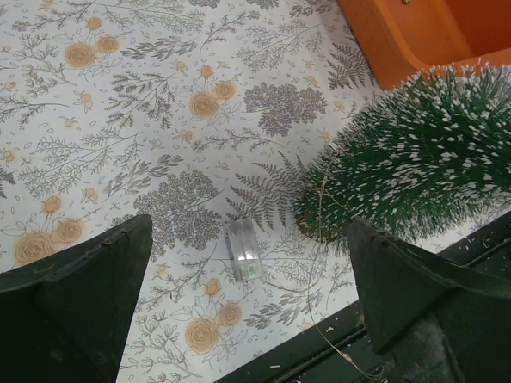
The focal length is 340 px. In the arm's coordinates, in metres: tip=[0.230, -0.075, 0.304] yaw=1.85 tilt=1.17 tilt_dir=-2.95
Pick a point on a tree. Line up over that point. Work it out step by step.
Tree: at (433, 154)
Where the gripper would land: (201, 260)
Offset right in the picture ~ 0.086 m
Offset up in the picture ~ 0.034 m
Picture right, in the arm's axes = (cos(yaw), sin(yaw)) = (cos(1.85), sin(1.85)) = (-0.276, 0.961)
Picture up, in the arm's axes = (-sin(yaw), cos(yaw)) = (-0.961, -0.276)
Move = offset right * picture right + offset up * picture up = 0.086 * (-0.276, 0.961) + 0.034 * (-0.961, -0.276) = (-0.056, 0.073) m
Goal = tip + move = (0.230, -0.075) + (-0.056, 0.073) = (0.174, -0.002) m
Distance to move = sqrt((-0.056)**2 + 0.073**2) = 0.092 m
Lined up already (within 0.02 m)? 0.092 >= 0.02, so no
